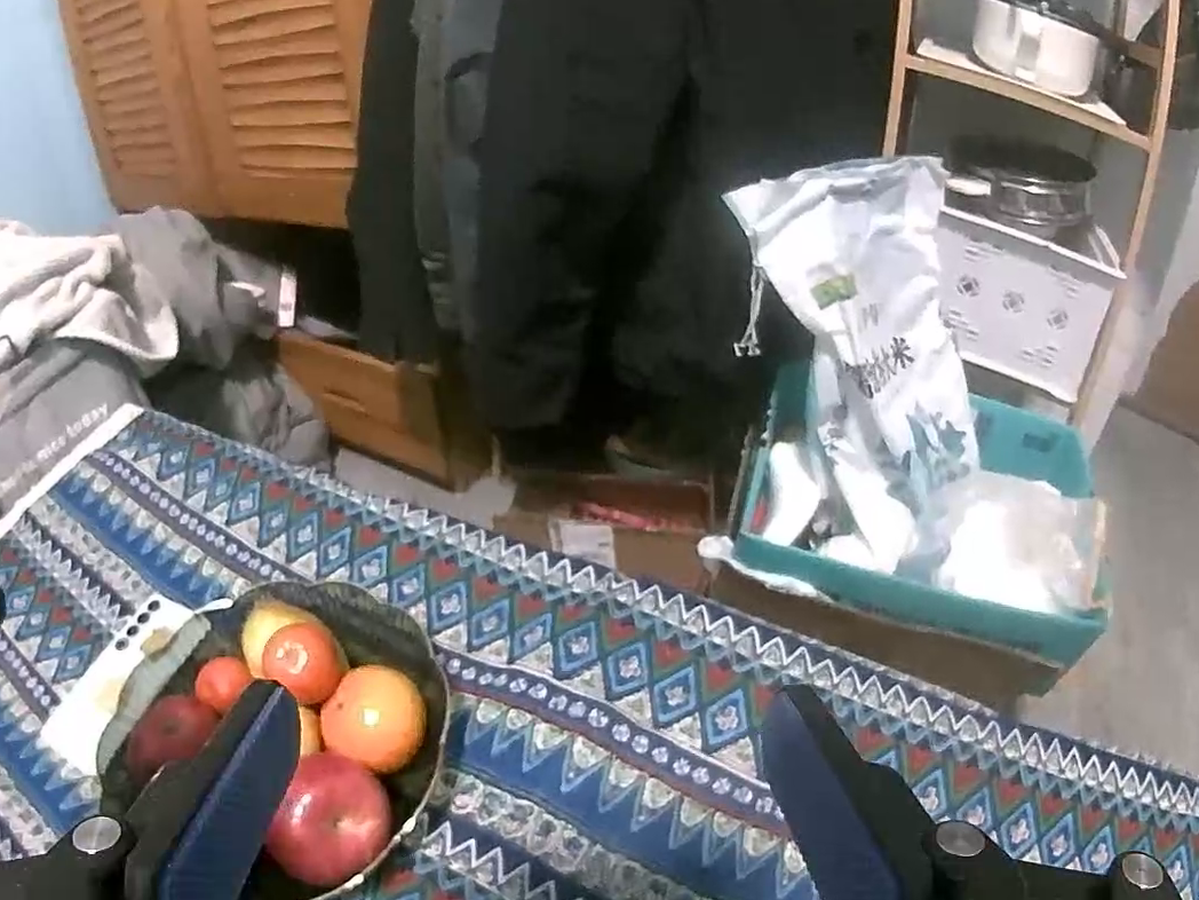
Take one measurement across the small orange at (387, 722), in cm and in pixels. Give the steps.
Physical span ≈ 5.8 cm
Opposite edges: (333, 694), (422, 740)
Span in pixels = √((422 − 333)² + (740 − 694)²) = 100 px
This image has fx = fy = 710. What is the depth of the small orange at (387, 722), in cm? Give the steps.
Depth = focal length × physical span ÷ span in pixels = 710 × 5.8 ÷ 100 = 41.2 cm
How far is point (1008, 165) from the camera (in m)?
0.612
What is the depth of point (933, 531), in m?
0.542
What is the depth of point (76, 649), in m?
0.494
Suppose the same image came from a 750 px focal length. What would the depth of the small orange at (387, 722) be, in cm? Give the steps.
Depth = focal length × physical span ÷ span in pixels = 750 × 5.8 ÷ 100 = 43.5 cm
